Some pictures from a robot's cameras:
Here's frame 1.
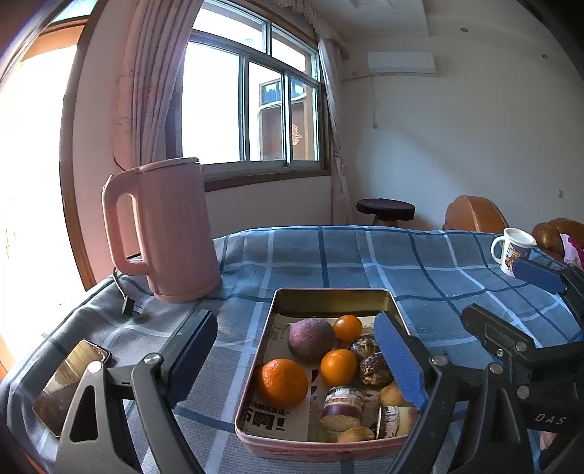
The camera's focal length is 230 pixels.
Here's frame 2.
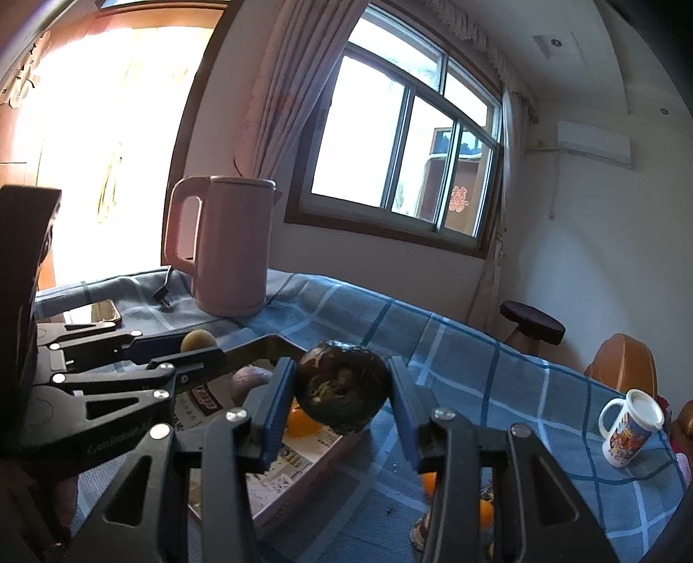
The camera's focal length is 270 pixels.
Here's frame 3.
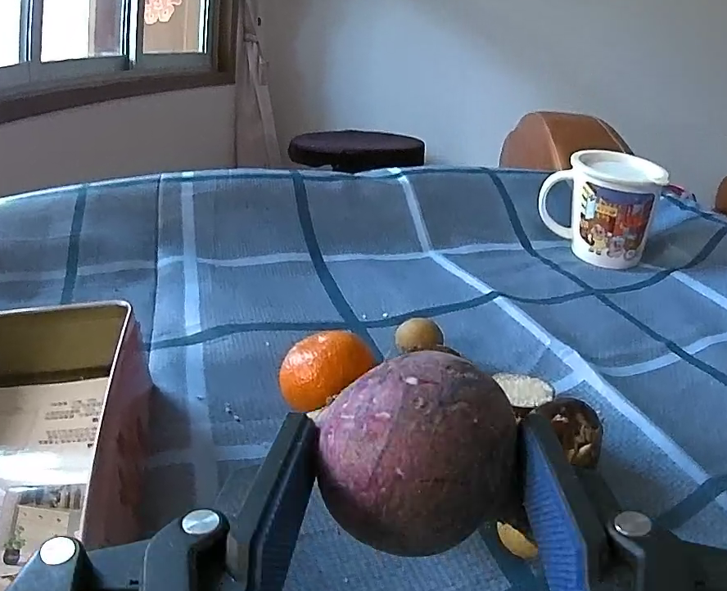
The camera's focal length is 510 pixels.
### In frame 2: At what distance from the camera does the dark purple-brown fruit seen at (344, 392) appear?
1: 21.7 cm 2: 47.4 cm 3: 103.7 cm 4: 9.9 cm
4

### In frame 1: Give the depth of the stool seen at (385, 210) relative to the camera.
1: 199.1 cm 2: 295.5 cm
1

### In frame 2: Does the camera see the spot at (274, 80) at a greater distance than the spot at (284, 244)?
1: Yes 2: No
2

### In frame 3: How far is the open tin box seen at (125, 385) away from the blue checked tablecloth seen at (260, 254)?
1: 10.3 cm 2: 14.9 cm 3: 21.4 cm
3

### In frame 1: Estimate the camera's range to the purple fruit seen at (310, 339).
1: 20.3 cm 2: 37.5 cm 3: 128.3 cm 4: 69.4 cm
1

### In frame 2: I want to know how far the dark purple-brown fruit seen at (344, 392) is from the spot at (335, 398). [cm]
0.4 cm

